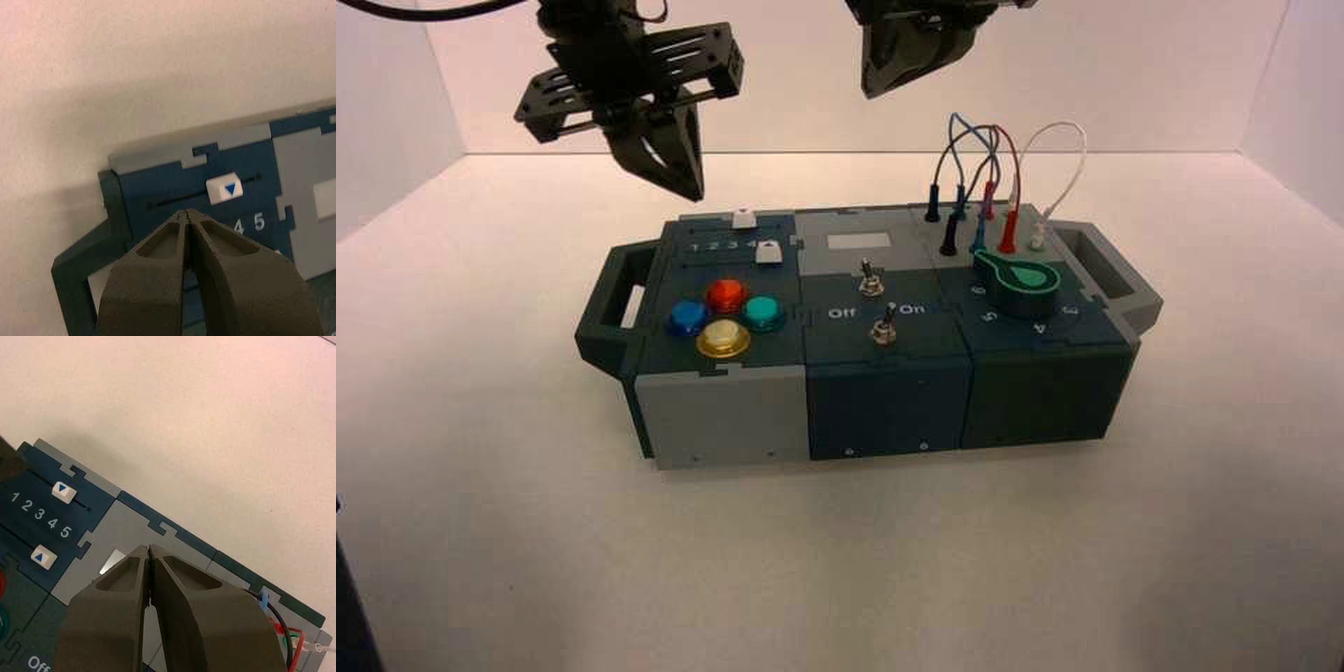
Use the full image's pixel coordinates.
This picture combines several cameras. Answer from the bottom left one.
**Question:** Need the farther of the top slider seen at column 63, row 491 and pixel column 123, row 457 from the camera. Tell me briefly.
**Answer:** That would be pixel column 123, row 457.

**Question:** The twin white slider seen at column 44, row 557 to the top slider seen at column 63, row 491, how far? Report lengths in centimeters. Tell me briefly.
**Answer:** Somewhere around 6 cm.

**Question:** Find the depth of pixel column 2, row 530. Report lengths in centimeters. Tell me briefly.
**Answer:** 25 cm or so.

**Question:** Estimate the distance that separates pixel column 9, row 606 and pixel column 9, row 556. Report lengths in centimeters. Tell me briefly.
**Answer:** About 4 cm.

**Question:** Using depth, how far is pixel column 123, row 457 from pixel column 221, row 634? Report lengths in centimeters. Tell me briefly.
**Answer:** Roughly 32 cm.

